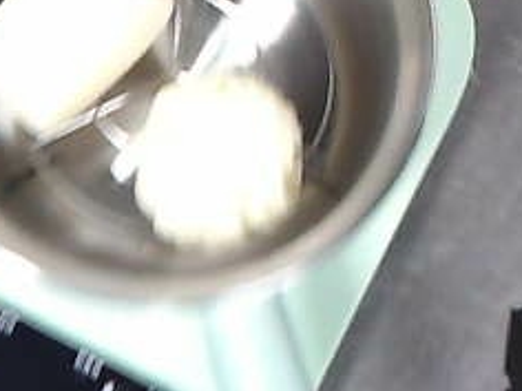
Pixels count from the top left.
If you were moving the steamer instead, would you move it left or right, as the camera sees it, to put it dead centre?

Right

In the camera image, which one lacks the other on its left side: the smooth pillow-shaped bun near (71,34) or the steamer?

The smooth pillow-shaped bun

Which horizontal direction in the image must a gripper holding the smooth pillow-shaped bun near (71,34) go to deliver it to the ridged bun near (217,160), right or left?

Right

